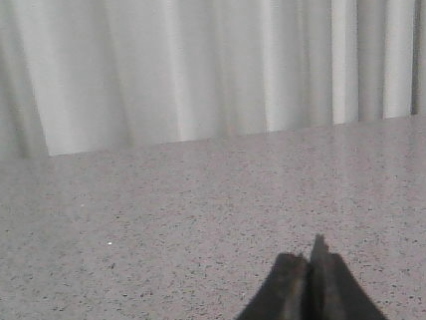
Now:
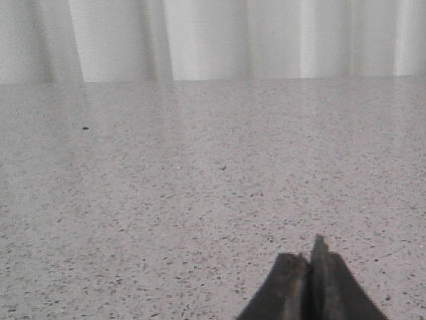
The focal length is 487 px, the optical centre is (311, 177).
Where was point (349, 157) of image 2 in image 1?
[229, 237]
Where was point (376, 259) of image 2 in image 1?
out of view
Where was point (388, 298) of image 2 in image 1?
out of view
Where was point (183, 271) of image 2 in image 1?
out of view
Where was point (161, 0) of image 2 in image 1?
[28, 79]
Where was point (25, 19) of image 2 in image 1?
out of view
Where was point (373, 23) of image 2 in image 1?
[243, 86]
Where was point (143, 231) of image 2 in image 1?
out of view
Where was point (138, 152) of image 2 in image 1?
[24, 256]
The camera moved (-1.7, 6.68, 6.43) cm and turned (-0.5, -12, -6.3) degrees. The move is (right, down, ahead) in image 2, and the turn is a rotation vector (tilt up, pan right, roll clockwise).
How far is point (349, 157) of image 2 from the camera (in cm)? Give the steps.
In image 1: (229, 237)
Lens distortion: small
With the camera's turn undone = (229, 237) rotated by (0.5, 12, 6.3) degrees = (326, 228)
Shift in y = 228 - 157 = 71 px
Pixels from centre = 228 - 177 = 51 px
Depth = (focal length · move down - pixels from centre · move ahead) / shift = (487 · 6.68 - 51 · 6.43) / 71 = (3253.16 - 327.93) / 71 = 2925.23 / 71 = 41.2 cm
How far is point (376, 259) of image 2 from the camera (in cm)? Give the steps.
In image 1: out of view, so can't triangulate
Depth ≈ 27.1 cm
